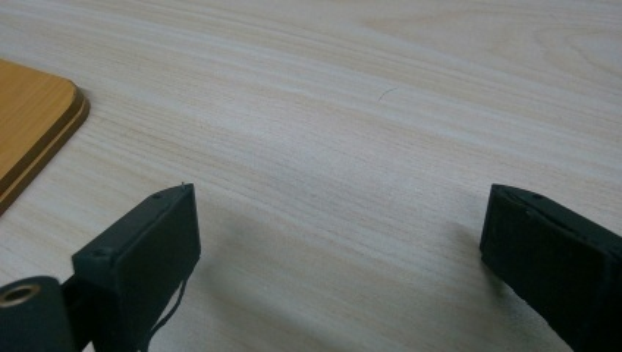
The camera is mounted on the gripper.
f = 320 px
Tell me the distance from the viewpoint to the spot at x=333, y=298. I need it in cm. Roughly is fine. Leave out the unit.
10
What's the z-distance of the spot at x=248, y=195 from the camera (cm)? Roughly is fine. Leave out the unit.
11
does the spot at x=239, y=90 exceed 6 centimeters in distance from the camera
True or false?
True.
Is the distance from the camera to the spot at x=426, y=16 smaller than the distance from the camera to the spot at x=496, y=253? True or false?
False.
distance from camera to the spot at x=254, y=178 (cm)? Roughly is fine. Leave out the unit.
12
the depth at the spot at x=143, y=46 (cm)? Roughly is fine. Leave out the unit.
16
